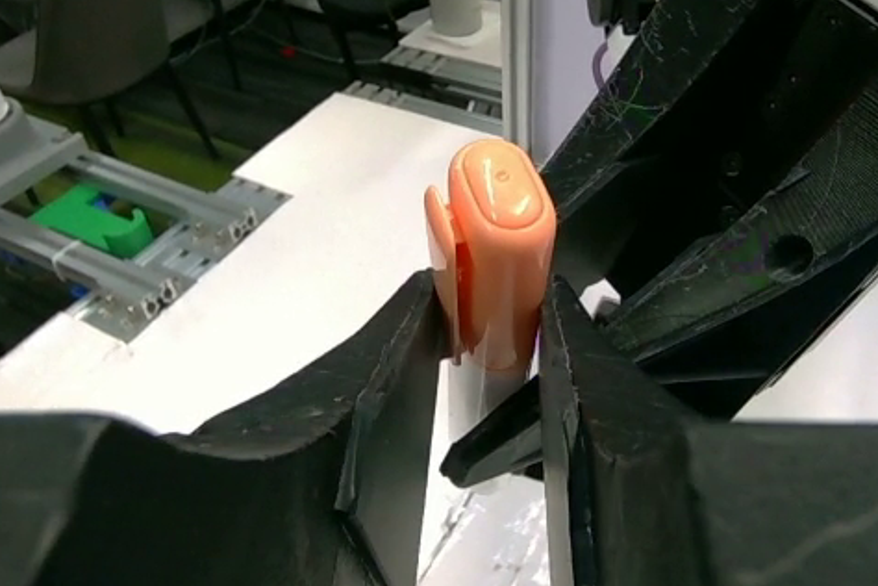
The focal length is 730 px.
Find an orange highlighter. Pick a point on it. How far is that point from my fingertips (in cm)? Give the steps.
Where the fingertips would meet: pixel (489, 290), depth ≈ 14.9 cm
Orange highlighter: pixel (491, 240), depth ≈ 11.1 cm
Forward = object depth - fingertip depth = 11.1 - 14.9 = -3.8 cm
Right of the fingertips ≈ 0.2 cm
Down from the fingertips ≈ -1.3 cm
Total distance = √(forward² + right² + down²) = √((-3.8)² + 0.2² + (-1.3)²) = 4.0 cm
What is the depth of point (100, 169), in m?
0.84
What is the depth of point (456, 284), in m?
0.12
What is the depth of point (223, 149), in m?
2.19
